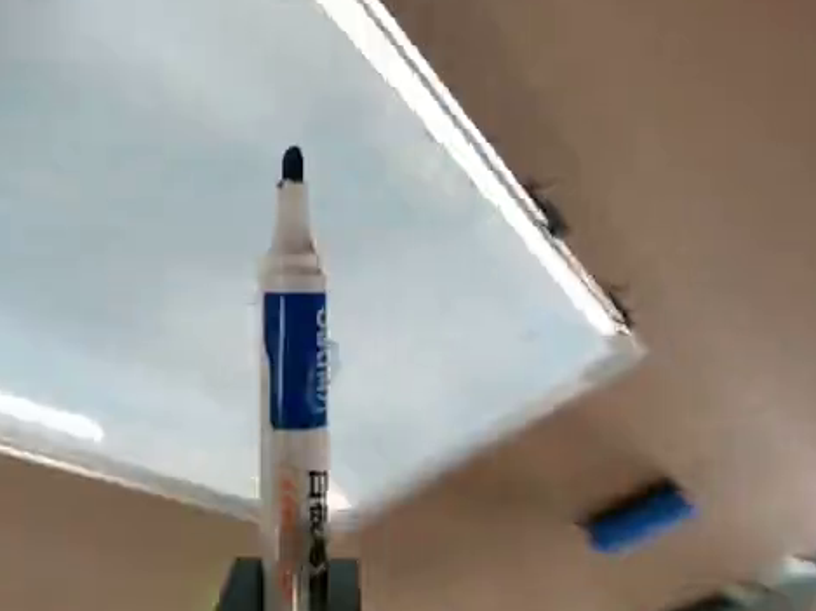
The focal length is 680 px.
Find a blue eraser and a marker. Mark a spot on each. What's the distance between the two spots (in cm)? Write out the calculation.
Blue eraser: at (630, 523), depth ≈ 72.0 cm
Marker: at (293, 486), depth ≈ 13.3 cm
Gap in the image plane ≈ 35.4 cm
Depth gap = 72.0 − 13.3 = 58.7 cm
Straight-line distance = √(gap in the image plane² + depth gap²) = √(35.4² + 58.7²) = 68.5 cm
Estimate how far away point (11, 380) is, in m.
0.329
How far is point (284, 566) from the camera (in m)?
0.135
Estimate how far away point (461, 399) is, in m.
0.461
